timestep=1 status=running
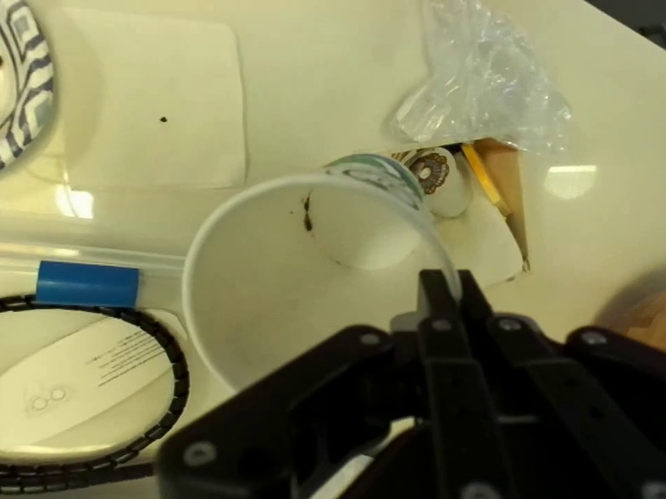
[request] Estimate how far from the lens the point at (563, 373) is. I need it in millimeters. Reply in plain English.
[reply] Estimated at 98 millimetres.
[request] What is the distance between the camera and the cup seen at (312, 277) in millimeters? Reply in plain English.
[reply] I'd estimate 228 millimetres.
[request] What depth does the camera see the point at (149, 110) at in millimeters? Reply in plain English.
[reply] The depth is 380 millimetres.
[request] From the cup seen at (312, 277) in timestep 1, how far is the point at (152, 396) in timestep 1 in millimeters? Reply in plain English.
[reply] The distance is about 241 millimetres.
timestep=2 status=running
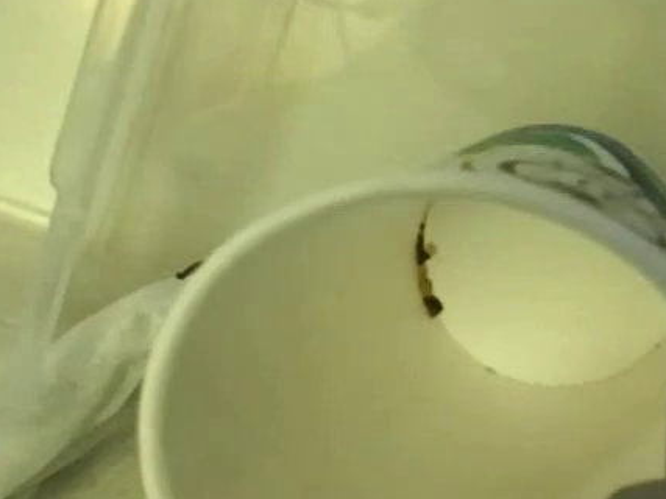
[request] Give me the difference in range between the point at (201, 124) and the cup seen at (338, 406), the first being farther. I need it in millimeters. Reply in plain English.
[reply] Just about 183 millimetres.
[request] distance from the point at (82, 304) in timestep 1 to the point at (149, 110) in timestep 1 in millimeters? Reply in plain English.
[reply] approx 147 millimetres
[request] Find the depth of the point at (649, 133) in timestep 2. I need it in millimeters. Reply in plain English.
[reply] Somewhere near 374 millimetres.
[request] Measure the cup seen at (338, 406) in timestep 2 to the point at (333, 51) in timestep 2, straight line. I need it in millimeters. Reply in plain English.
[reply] Estimated: 197 millimetres.
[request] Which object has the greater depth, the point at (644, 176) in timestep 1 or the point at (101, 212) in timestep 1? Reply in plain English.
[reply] The point at (644, 176) in timestep 1 lies farther out.
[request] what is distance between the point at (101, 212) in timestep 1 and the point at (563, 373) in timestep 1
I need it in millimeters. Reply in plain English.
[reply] Roughly 355 millimetres in a straight line.
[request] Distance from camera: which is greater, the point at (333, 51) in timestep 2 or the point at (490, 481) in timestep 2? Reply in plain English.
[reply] That's the point at (333, 51) in timestep 2.
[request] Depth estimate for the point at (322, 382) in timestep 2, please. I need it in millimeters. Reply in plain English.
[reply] That's 204 millimetres.
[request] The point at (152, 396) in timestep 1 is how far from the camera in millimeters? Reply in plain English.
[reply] It's 403 millimetres away.
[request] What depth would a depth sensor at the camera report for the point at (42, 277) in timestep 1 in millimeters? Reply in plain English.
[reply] It's roughly 337 millimetres from the lens.
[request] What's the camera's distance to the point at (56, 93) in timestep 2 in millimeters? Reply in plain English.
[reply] The camera is 394 millimetres from the point at (56, 93) in timestep 2.
